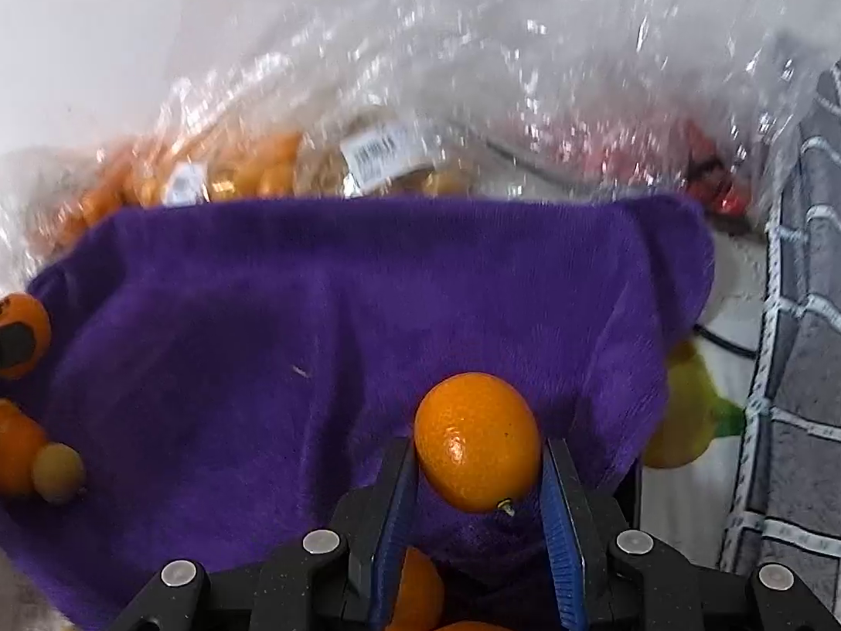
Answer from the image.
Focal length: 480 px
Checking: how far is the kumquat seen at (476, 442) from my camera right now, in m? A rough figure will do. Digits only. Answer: 0.11
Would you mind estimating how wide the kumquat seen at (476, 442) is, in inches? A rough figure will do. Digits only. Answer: 1
